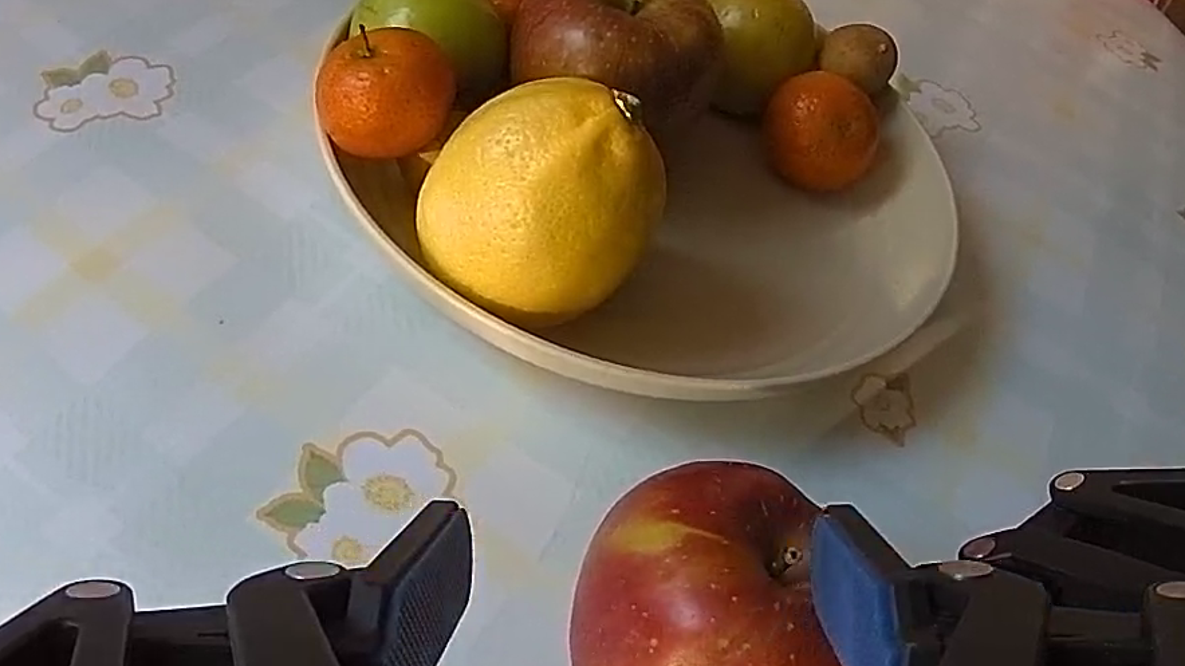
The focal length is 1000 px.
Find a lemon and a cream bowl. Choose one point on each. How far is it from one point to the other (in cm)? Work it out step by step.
Lemon: at (535, 198), depth ≈ 21.4 cm
Cream bowl: at (791, 374), depth ≈ 23.7 cm
Difference across the image ≈ 7.1 cm
Depth difference = 23.7 − 21.4 = 2.3 cm
Distance = √(difference across the image² + depth difference²) = √(7.1² + 2.3²) = 7.5 cm
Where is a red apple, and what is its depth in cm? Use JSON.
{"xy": [711, 641], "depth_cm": 14.8}
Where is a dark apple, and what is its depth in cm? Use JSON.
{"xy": [621, 39], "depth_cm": 25.6}
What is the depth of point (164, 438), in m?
0.21
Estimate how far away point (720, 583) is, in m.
0.15
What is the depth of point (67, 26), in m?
0.29
